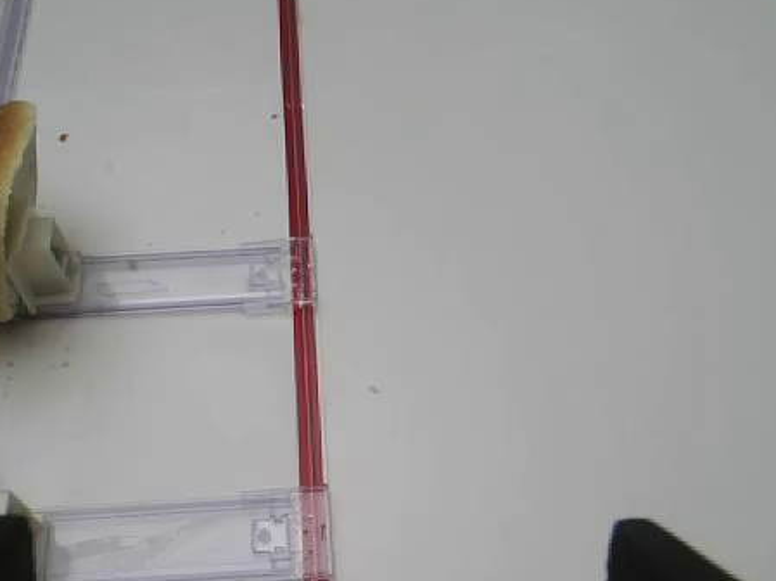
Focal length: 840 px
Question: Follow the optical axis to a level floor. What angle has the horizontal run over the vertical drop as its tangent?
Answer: 34°

